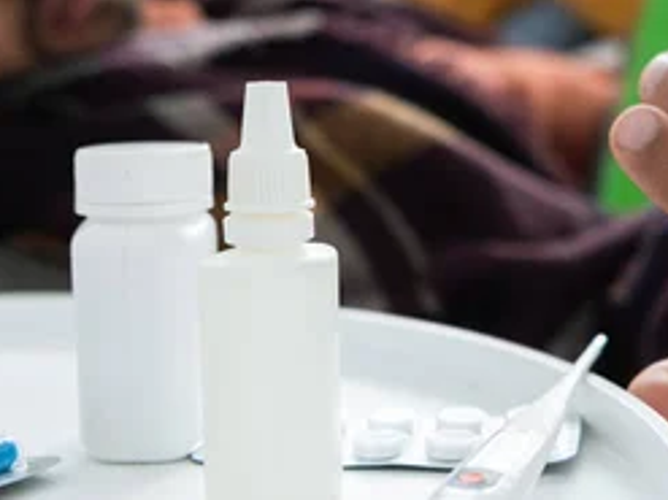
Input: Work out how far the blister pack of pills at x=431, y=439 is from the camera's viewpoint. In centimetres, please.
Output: 47.2 cm.
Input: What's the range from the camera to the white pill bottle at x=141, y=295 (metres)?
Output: 0.470 m.
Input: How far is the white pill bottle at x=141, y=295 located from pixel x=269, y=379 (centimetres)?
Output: 5.9 cm.
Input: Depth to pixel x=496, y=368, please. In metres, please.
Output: 0.541 m.
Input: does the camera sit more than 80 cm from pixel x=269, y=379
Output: No.
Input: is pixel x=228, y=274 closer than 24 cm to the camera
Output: No.
